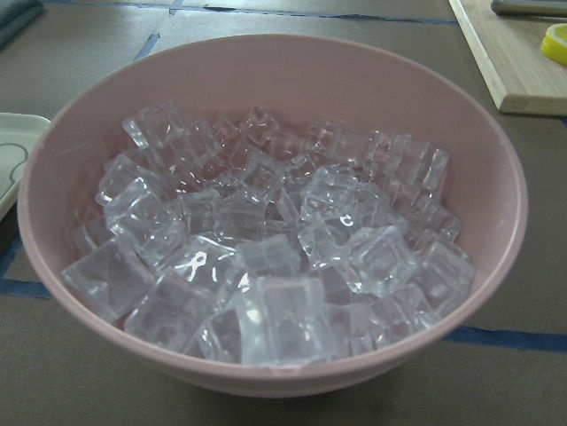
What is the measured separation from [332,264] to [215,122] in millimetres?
124

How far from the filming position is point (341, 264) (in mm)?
168

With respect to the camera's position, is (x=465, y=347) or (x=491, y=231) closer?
(x=491, y=231)

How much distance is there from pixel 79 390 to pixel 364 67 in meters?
0.224

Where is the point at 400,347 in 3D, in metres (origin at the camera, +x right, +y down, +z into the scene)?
(0.032, 0.037, 0.114)

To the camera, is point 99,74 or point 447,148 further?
point 99,74

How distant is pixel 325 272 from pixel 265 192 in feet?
0.255

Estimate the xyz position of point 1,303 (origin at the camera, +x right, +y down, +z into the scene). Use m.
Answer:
(-0.157, 0.049, 0.227)

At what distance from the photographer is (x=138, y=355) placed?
114 mm

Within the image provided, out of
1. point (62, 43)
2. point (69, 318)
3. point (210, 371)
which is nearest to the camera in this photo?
point (210, 371)

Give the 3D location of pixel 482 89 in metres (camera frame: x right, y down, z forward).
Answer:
(0.185, -0.117, 0.383)

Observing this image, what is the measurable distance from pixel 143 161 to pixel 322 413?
0.498 feet

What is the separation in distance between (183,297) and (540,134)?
0.328m

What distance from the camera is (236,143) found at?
0.247 metres

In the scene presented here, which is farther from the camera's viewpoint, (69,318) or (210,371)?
(69,318)

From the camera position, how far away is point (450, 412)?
0.193 m

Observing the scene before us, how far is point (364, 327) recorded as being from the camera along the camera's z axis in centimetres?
14.4

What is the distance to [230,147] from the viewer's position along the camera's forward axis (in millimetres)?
246

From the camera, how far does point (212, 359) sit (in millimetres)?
129

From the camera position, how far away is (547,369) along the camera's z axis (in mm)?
207

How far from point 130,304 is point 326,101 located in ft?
0.538

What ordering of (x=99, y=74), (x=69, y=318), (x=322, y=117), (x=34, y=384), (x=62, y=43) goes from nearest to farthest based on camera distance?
(x=34, y=384)
(x=69, y=318)
(x=322, y=117)
(x=99, y=74)
(x=62, y=43)

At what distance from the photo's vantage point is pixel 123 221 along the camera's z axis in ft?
0.557
